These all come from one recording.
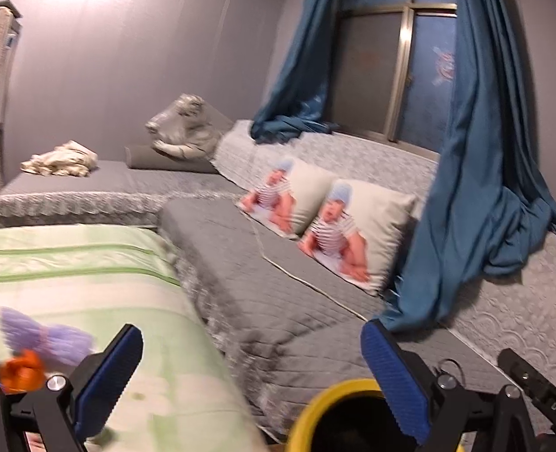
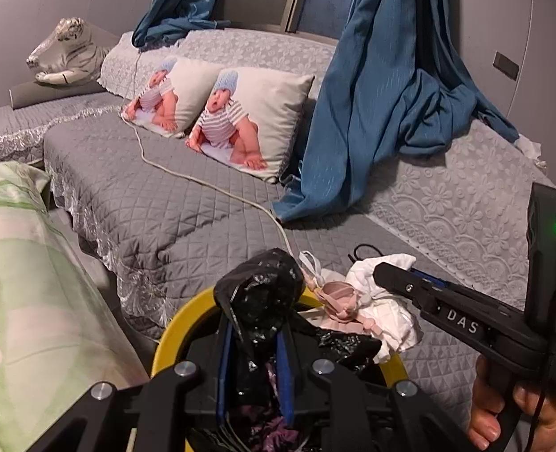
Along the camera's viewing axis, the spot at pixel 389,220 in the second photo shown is 0.83m out.
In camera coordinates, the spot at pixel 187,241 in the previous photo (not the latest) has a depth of 0.95m.
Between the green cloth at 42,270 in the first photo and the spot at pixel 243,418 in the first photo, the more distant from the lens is the green cloth at 42,270 in the first photo.
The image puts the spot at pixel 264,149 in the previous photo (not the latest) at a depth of 1.75m.
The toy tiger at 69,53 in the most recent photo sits 1.17m from the camera.
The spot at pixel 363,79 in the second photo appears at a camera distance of 0.77m.
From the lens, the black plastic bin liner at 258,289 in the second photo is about 0.10m away.
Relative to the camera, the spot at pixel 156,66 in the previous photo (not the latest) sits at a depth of 1.76m.
